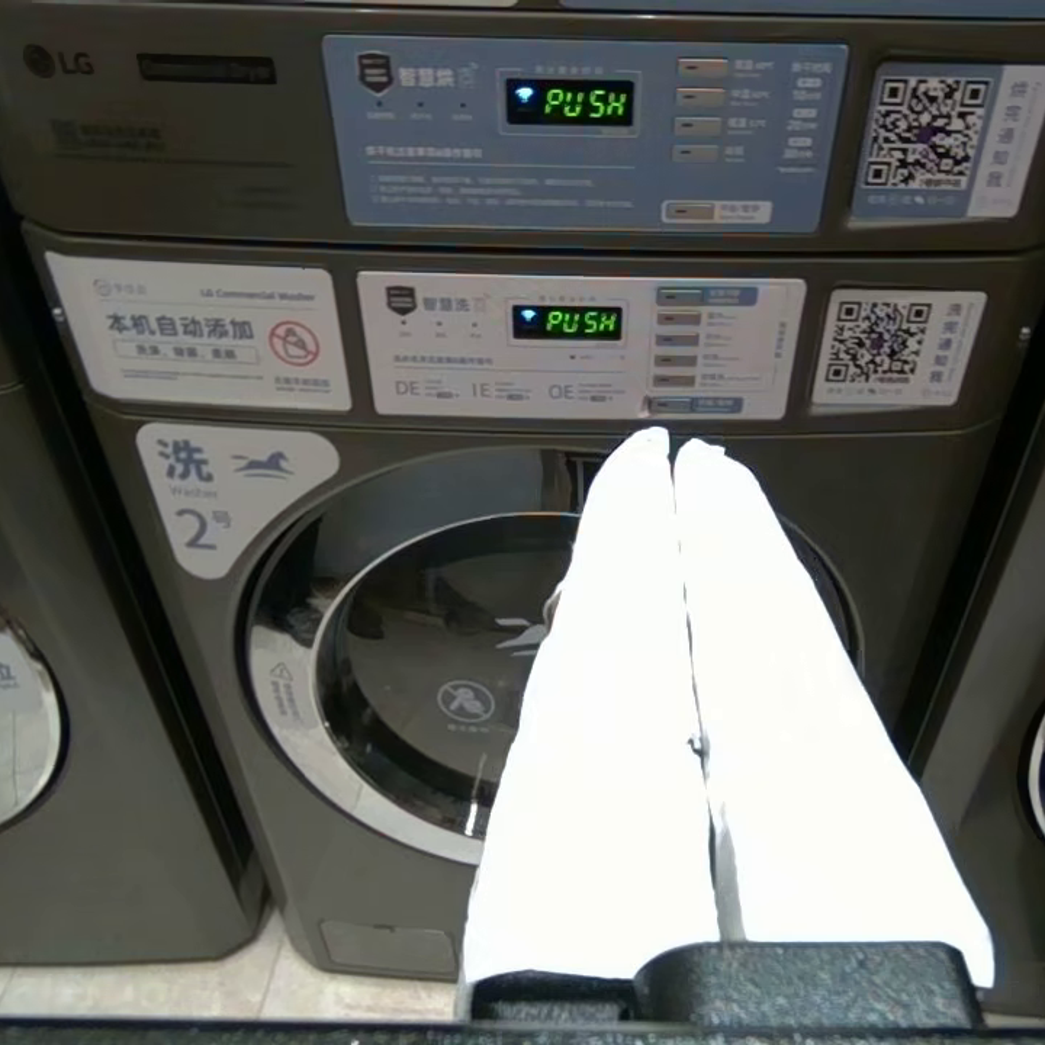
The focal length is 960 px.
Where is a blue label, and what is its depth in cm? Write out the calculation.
Position in the image: (457, 161)
Endpoints: (335, 131), (832, 140)
Apparent size = √((832 − 335)² + (140 − 131)²) = 497 px
Physical size ≈ 27.7 cm
Distance from the camera = focal length × physical size / apparent size = 960 × 27.7 / 497 = 53.5 cm
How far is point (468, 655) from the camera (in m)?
0.833
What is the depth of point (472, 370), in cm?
63.1
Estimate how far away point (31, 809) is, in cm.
98.0
